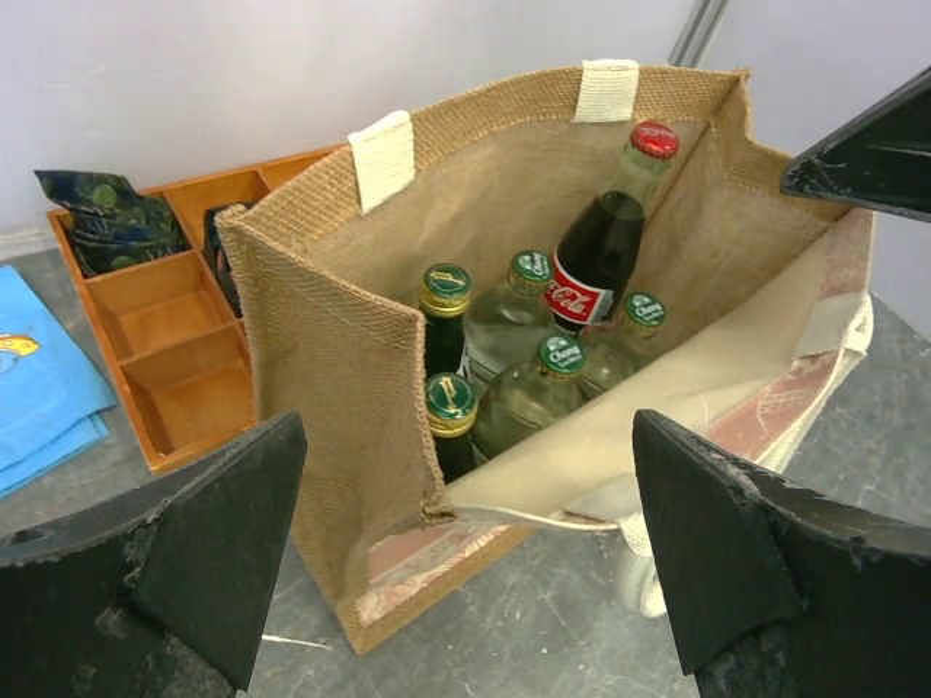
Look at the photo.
Suppose the Perrier bottle at [444, 284] is pushed on its right side, camera view. Does it slide toward the Coca-Cola bottle at [597, 253]?
[1] yes
[2] no
2
Looking from the camera, should the label 'the red cap at [655, 138] is on the left of the Perrier bottle at [444, 284]' be rejected?
[1] no
[2] yes
2
From the camera's view, to sweep the Coca-Cola bottle at [597, 253] away from the gripper, do you sweep to the right?
[1] no
[2] yes
2
